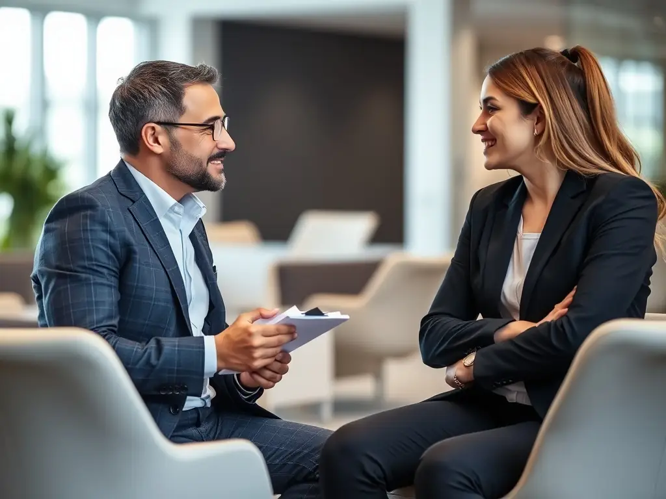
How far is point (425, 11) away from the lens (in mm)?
10203

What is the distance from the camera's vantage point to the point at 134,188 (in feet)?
6.79

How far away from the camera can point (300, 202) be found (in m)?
13.6

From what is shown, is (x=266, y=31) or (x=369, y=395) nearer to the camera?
(x=369, y=395)

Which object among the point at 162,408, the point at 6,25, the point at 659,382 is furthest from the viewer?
the point at 6,25

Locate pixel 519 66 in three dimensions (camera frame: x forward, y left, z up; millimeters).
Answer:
(2143, -404, 397)

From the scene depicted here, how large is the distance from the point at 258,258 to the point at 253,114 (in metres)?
6.85

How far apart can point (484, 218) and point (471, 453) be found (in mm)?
618

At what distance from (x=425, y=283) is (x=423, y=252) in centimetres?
534

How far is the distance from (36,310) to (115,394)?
3806mm

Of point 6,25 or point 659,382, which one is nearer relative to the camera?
point 659,382

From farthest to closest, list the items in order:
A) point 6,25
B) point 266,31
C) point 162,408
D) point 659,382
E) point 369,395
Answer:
1. point 266,31
2. point 6,25
3. point 369,395
4. point 162,408
5. point 659,382

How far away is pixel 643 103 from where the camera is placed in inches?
297

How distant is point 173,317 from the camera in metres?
2.02

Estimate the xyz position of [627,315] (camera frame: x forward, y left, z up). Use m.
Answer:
(2.01, -0.60, -0.13)

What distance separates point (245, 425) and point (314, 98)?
11.8 m

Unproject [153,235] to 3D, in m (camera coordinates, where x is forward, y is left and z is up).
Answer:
(2.02, 0.37, 0.03)

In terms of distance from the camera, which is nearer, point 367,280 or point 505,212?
point 505,212

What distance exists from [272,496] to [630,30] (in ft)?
21.6

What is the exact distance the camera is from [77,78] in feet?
38.0

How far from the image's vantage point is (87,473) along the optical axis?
1.65 m

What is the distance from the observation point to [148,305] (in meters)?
1.98

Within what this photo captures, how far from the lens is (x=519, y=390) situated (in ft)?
6.76
